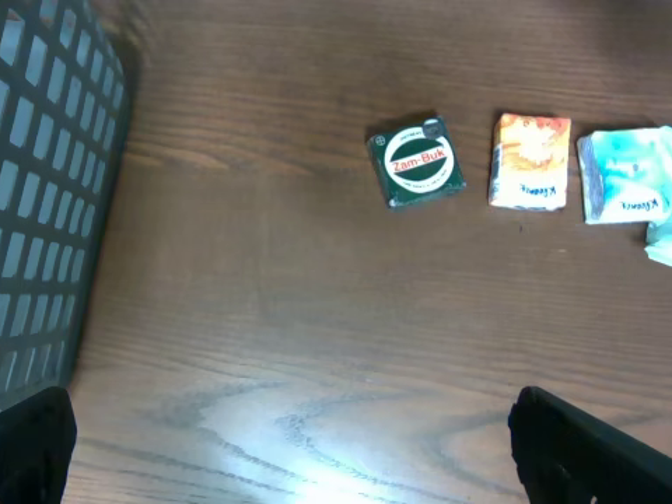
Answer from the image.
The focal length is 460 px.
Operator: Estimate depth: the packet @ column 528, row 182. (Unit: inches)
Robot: About 14 inches.
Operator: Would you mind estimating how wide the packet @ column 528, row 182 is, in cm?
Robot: About 6 centimetres across.
